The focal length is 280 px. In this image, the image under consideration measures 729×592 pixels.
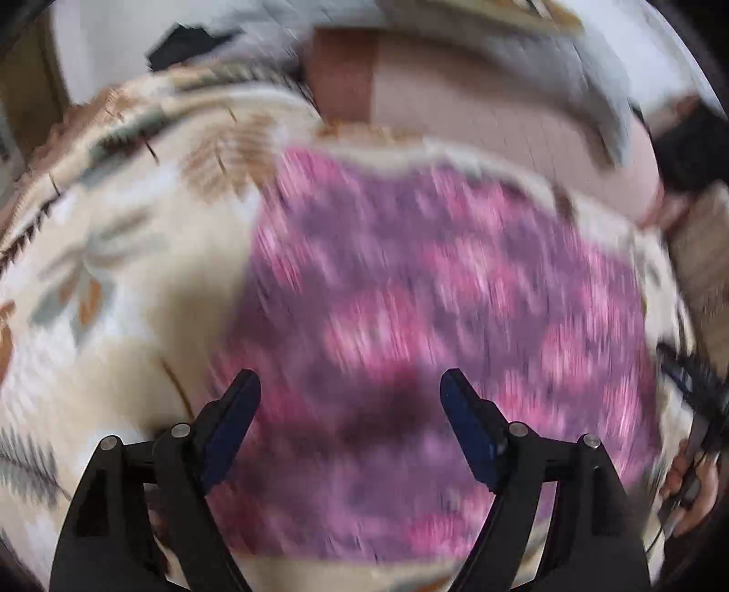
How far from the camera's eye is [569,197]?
31.3 centimetres

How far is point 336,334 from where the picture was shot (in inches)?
5.77

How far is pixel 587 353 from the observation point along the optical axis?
0.529ft

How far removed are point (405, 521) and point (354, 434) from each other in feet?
0.173

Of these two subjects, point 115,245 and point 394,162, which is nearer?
point 115,245

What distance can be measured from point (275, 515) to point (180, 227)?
0.207m

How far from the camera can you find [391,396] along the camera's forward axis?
130 millimetres

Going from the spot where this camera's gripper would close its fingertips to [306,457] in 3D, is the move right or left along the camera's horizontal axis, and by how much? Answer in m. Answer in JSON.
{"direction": "left", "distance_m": 0.021}

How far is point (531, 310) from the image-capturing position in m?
0.171

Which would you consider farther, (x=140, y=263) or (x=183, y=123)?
(x=183, y=123)

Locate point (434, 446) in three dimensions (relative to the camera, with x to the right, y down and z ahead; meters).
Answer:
(0.041, 0.073, 0.120)

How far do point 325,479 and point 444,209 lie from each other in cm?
19.8

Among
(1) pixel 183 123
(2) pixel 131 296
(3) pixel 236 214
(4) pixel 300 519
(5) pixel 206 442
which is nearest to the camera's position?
(5) pixel 206 442

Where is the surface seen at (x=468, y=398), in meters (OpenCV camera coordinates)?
(0.041, 0.035, 0.087)

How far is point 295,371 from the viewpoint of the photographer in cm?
13.2

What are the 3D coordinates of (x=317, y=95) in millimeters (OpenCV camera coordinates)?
(-47, -280, 313)

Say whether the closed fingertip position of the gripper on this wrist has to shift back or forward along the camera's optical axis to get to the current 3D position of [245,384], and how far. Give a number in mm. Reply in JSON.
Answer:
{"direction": "back", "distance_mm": 34}

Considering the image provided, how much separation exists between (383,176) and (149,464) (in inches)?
9.40

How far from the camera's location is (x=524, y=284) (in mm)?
178

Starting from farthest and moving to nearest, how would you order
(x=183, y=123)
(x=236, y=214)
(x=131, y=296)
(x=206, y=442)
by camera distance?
(x=183, y=123), (x=236, y=214), (x=131, y=296), (x=206, y=442)

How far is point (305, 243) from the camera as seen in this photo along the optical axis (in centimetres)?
18.1

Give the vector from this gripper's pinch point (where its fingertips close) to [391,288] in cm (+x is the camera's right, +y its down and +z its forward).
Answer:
(2.4, -4.1, 3.8)

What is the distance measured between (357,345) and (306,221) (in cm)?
9.5

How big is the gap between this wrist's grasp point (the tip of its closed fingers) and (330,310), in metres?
0.041

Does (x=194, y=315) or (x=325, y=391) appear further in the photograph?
(x=194, y=315)

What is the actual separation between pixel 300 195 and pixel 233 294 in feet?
0.276

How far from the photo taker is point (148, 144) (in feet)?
0.742
